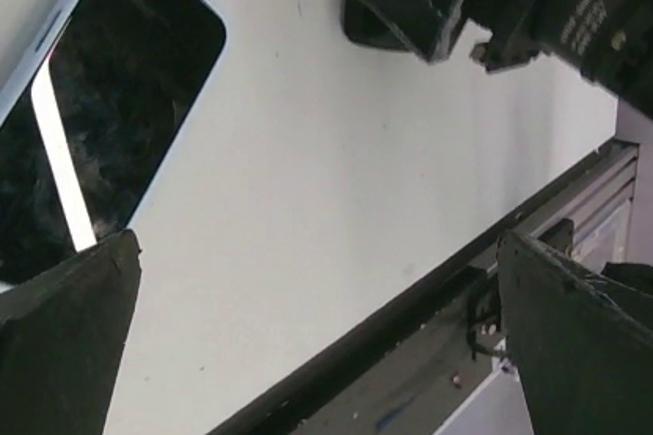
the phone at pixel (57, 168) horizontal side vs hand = left
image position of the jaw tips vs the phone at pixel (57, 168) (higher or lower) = lower
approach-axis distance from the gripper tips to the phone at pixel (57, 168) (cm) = 8
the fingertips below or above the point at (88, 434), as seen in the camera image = above
